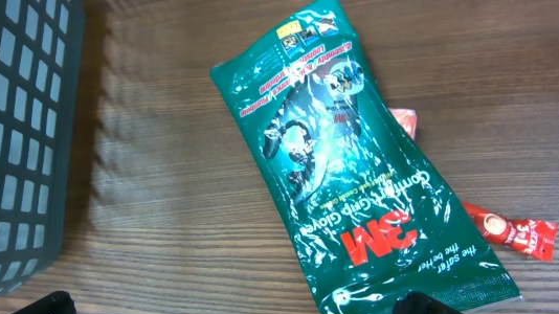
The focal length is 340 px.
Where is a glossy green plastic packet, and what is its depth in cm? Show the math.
Location: (344, 199)
Edge pixels: (287, 231), (419, 149)
Apparent span = sqrt((419 - 287)**2 + (231 - 149)**2) = 155 px
True span ~ 12.9 cm
Depth = focal length * true span / apparent span = 340 * 12.9 / 155 = 28.3 cm
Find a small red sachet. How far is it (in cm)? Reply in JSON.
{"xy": [512, 230], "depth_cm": 28.4}
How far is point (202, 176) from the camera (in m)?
0.346
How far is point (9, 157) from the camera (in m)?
0.262
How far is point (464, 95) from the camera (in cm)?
32.2
